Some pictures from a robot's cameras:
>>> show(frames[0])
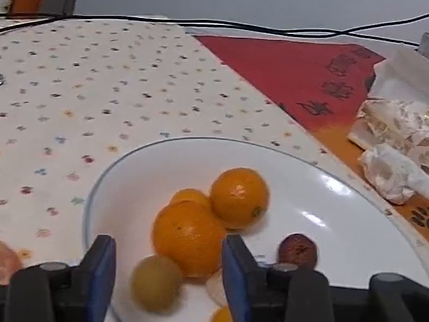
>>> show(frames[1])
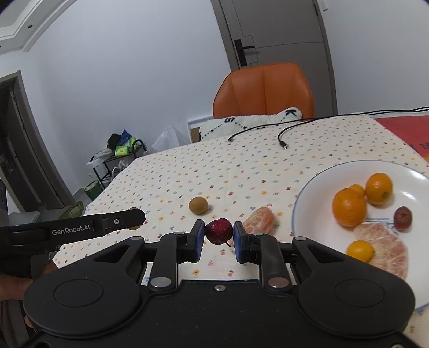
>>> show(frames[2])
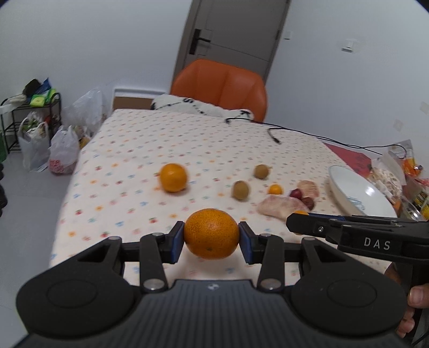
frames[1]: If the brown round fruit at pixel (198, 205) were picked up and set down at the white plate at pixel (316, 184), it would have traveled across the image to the right.
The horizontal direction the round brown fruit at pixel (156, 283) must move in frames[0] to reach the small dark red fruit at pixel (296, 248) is right.
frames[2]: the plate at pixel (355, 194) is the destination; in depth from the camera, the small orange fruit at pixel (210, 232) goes farther
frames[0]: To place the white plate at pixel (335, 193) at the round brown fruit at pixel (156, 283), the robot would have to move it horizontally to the left in the image.
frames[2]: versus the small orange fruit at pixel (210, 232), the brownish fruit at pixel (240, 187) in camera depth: farther
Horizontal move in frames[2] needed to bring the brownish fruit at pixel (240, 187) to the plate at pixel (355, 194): right.
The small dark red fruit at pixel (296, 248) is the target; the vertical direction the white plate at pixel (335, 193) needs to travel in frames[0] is down.
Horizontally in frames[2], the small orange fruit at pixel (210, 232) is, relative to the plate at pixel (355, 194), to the left.
